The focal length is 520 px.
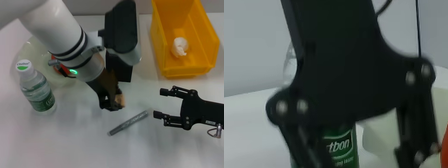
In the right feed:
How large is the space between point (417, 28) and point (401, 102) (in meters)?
0.734

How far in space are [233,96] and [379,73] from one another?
62.6cm

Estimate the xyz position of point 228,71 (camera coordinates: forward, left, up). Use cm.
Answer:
(89.3, 18.1, 2.2)

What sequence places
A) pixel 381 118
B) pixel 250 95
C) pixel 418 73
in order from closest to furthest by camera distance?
pixel 418 73, pixel 381 118, pixel 250 95

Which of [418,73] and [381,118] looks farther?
[381,118]

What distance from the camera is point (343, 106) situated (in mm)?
261

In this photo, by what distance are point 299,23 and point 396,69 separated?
0.055 metres

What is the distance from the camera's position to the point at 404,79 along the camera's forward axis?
270 millimetres

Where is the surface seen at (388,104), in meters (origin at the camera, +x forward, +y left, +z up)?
(0.267, -0.027, -0.010)

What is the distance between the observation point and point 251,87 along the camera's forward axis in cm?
91.2

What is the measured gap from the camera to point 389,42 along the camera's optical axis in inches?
38.41

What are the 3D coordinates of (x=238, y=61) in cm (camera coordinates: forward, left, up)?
(89.5, 16.6, 3.8)

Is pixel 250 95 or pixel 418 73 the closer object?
pixel 418 73

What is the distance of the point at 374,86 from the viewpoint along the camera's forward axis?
0.265 m

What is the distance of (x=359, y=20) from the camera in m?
0.265

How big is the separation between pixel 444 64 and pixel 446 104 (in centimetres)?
36.9

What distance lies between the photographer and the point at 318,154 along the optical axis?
0.888ft

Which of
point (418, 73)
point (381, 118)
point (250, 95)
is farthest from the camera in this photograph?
point (250, 95)

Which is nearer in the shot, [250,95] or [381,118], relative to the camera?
[381,118]

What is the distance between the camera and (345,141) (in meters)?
0.434

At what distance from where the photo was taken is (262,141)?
2.102ft

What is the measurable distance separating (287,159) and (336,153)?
156 mm
